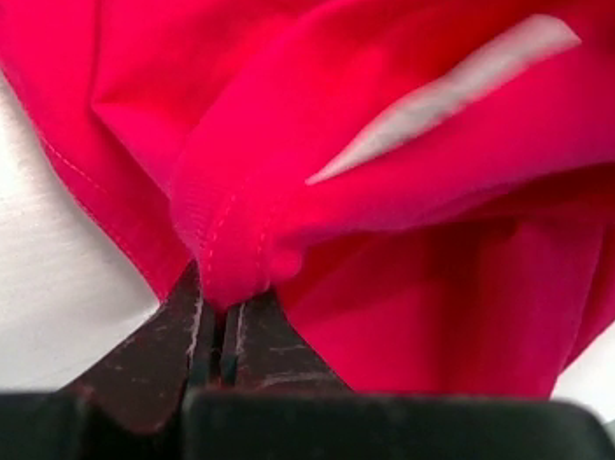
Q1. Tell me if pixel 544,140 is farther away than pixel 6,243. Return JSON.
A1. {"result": false}

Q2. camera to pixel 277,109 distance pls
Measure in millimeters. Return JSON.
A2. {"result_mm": 130}

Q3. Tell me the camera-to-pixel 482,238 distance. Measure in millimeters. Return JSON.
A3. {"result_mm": 195}

